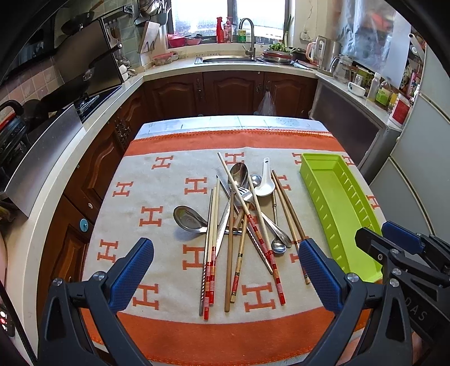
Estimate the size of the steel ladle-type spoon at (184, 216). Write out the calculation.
Real size ≈ 6.3 cm
Edges: (175, 207), (203, 233)
Apparent size = sqrt((203 - 175)^2 + (233 - 207)^2) = 38 px
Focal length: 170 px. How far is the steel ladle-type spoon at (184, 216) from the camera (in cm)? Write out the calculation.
Distance = focal length * real size / apparent size = 170 * 6.3 / 38 = 28.2 cm
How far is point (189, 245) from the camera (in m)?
0.273
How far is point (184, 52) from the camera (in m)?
1.050
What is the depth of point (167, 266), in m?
0.248
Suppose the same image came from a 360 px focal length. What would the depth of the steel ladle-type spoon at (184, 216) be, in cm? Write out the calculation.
Distance = focal length * real size / apparent size = 360 * 6.3 / 38 = 59.7 cm
